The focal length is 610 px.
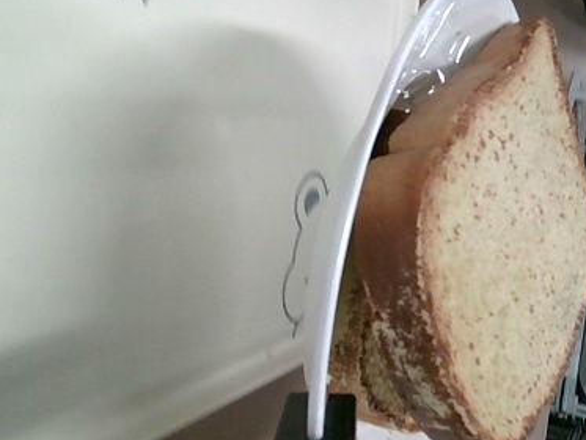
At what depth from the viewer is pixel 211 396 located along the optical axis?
1.013 feet

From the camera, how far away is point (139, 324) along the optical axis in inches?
10.32

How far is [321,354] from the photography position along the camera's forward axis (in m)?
0.13

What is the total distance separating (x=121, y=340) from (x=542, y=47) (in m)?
0.20

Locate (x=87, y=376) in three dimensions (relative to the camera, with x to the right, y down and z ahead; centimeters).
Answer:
(-7.8, 6.0, 24.4)

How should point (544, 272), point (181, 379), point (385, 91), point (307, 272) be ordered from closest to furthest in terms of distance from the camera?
point (385, 91) → point (544, 272) → point (181, 379) → point (307, 272)

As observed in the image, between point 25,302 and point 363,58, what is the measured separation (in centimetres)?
25.7

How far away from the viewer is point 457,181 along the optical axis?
0.16 m

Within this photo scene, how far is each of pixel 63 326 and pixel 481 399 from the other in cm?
15.2

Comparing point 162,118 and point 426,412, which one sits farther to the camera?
point 162,118

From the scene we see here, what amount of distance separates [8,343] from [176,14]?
140 mm

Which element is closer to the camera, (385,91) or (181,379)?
(385,91)

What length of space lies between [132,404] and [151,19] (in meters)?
0.16

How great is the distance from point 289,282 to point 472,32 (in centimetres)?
19.0

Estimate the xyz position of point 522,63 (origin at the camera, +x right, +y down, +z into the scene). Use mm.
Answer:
(76, -52, 193)

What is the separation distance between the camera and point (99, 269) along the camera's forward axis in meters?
0.24

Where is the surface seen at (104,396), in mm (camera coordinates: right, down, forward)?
(-74, 70, 252)

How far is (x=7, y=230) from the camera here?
20.9 cm

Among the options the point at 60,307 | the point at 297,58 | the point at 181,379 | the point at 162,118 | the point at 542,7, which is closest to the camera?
the point at 60,307

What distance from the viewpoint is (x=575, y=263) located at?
0.21 meters

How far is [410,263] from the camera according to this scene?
5.57 inches

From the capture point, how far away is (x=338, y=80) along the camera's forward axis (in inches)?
14.47

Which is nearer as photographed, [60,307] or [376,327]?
[376,327]
